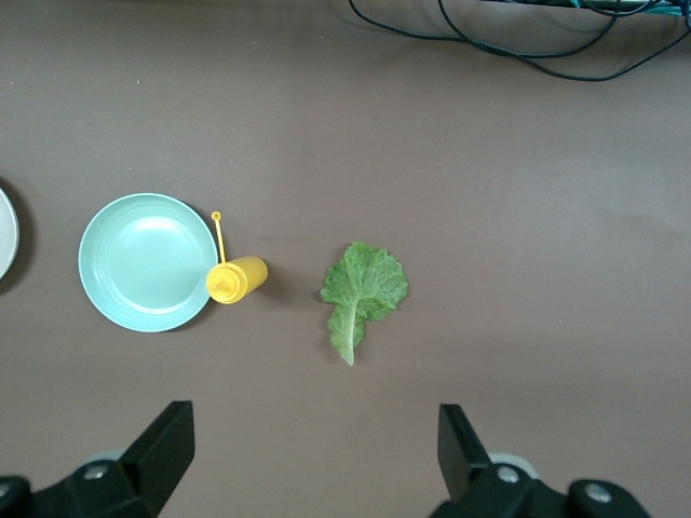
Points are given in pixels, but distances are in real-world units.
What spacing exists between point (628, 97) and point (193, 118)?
0.63 m

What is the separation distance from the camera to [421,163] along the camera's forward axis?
0.61m

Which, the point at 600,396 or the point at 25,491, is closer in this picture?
the point at 25,491

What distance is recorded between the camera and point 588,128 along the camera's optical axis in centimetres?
60.5

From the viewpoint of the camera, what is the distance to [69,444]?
24.73 inches

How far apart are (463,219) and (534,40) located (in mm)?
276

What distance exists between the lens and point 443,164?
1.990 feet

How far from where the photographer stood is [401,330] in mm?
622

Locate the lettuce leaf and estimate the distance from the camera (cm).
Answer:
(363,289), 60.1 cm

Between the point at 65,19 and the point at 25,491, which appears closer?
the point at 25,491

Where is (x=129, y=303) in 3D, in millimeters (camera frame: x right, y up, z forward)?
(-320, -63, 606)

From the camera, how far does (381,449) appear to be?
0.63 meters

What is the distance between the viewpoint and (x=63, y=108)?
0.60 metres

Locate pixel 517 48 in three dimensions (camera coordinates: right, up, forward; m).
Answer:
(0.244, 0.307, 0.596)

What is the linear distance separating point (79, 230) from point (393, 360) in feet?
1.65

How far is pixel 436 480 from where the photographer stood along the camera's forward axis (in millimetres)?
637

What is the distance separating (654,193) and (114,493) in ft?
2.43
